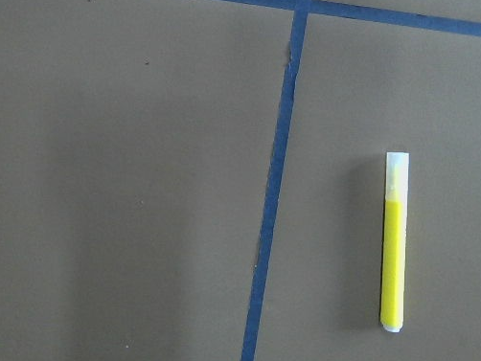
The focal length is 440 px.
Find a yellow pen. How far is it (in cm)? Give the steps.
Position in the image: (393, 245)
Endpoints: (391, 331), (397, 152)
Apparent span = sqrt((397 - 391)^2 + (331 - 152)^2) = 179 px
Physical span ≈ 13.5 cm
Depth = focal length * physical span / apparent span = 440 * 13.5 / 179 = 33.2 cm
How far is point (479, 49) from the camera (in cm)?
33.2
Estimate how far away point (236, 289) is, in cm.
34.2
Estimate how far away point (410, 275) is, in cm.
33.8
